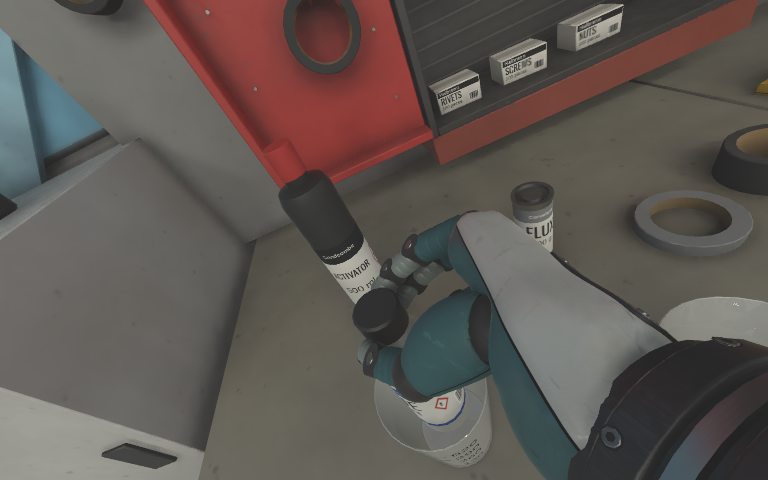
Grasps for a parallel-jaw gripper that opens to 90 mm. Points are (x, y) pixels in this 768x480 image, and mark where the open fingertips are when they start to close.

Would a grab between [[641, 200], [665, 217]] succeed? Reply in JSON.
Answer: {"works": true}

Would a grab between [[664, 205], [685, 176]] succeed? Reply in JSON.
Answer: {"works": false, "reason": "finger_hits_object"}

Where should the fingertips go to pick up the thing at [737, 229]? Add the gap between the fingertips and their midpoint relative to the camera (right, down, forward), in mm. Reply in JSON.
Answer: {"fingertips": [[712, 229], [761, 238]], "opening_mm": 40, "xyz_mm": [432, -8, 357]}

